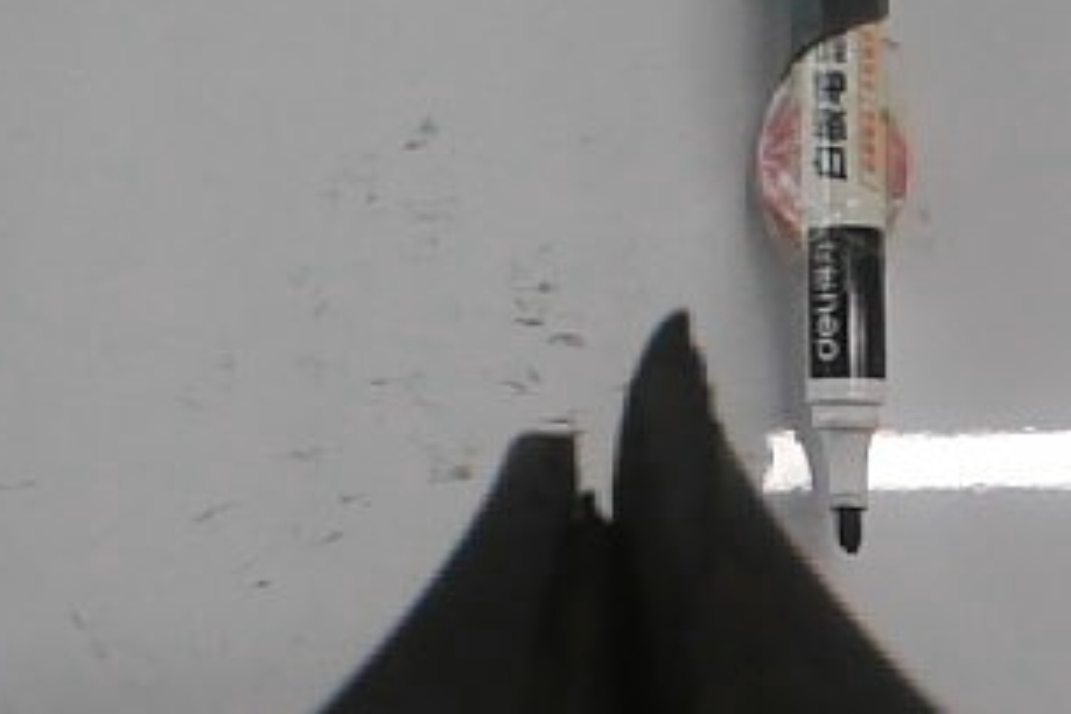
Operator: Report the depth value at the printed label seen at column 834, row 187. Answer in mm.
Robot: ~311 millimeters.
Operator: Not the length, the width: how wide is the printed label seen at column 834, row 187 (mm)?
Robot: ~15 millimeters.
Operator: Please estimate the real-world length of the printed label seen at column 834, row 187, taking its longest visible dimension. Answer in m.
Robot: ~0.034 meters.
